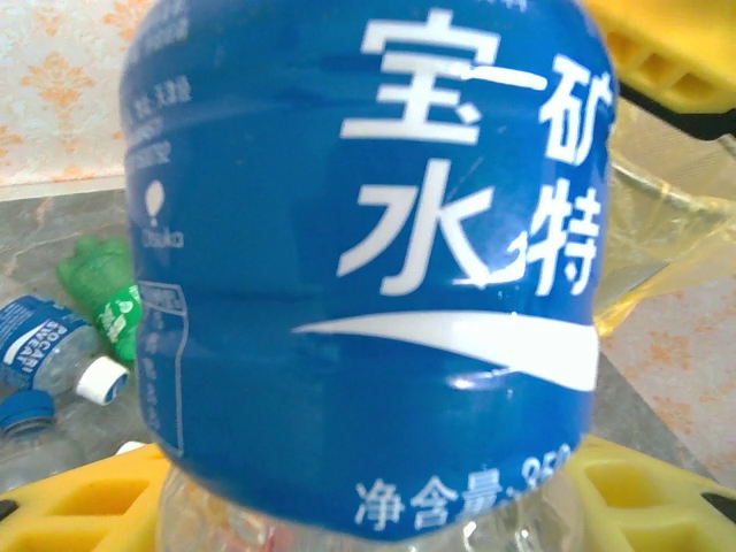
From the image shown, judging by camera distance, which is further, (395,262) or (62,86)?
(62,86)

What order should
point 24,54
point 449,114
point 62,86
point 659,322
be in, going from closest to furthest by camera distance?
point 449,114 < point 24,54 < point 62,86 < point 659,322

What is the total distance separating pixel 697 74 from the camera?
11.9 cm

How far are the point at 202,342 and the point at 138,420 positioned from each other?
349 millimetres

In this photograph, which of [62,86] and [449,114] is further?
[62,86]

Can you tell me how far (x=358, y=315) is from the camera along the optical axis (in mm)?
52

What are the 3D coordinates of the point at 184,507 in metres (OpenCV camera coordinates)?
(-0.024, 0.031, 0.061)

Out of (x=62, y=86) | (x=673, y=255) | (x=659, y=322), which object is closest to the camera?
(x=673, y=255)

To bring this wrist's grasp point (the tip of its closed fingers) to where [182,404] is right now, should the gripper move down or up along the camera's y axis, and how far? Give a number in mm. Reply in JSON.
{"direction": "up", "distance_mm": 18}

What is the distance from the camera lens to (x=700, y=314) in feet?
1.84

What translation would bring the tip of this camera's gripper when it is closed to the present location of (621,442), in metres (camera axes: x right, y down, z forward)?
(0.295, 0.154, 0.419)

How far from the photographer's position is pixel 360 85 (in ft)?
0.17

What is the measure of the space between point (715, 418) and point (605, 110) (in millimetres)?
690

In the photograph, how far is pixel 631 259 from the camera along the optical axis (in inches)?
11.36

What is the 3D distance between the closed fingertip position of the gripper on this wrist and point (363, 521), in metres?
0.04

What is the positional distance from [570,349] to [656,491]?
2.4 centimetres

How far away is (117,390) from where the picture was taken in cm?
33.5

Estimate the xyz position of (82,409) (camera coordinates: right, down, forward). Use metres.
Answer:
(-0.215, 0.102, 0.344)

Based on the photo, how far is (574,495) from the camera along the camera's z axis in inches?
2.45

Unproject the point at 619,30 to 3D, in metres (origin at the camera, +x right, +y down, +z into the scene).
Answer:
(0.068, -0.066, 0.119)

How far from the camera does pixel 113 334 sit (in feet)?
1.13

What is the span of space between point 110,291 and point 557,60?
0.38 m

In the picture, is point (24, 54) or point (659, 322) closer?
point (24, 54)

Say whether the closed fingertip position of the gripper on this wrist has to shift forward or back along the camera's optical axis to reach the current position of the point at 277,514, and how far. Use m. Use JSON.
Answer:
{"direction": "back", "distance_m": 0.038}

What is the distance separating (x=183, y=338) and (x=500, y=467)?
0.04 m

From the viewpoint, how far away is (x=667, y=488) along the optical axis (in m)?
0.06

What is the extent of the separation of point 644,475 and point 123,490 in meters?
0.08
